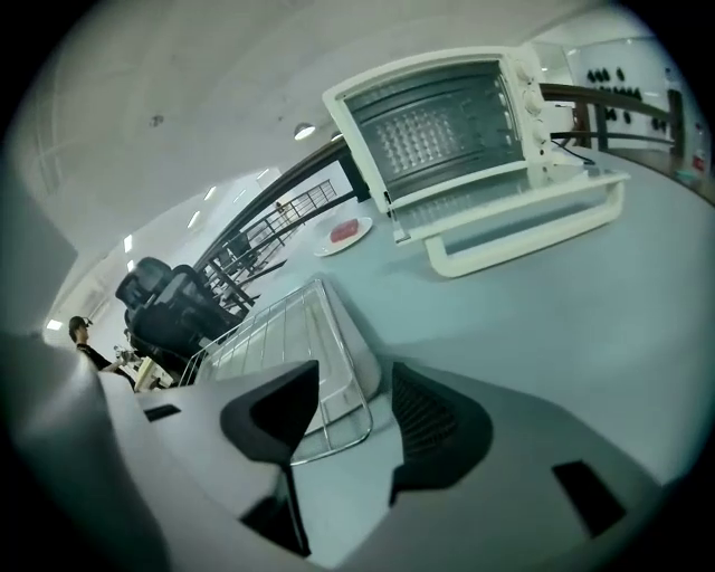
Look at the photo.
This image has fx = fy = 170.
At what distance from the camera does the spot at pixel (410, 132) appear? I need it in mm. 383 mm
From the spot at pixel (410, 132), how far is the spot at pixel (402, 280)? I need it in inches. 19.4 in
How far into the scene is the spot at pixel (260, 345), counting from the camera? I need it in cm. 22.1 cm
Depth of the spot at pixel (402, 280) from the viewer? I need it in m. 0.186 m
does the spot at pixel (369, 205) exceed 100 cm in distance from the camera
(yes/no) No
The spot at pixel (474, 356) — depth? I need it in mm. 95 mm
